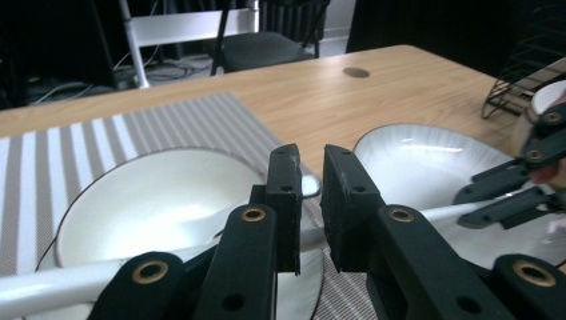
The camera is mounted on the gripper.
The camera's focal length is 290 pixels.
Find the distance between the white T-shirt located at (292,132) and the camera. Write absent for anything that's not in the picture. absent
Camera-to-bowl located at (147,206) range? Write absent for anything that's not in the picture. About 0.198 meters
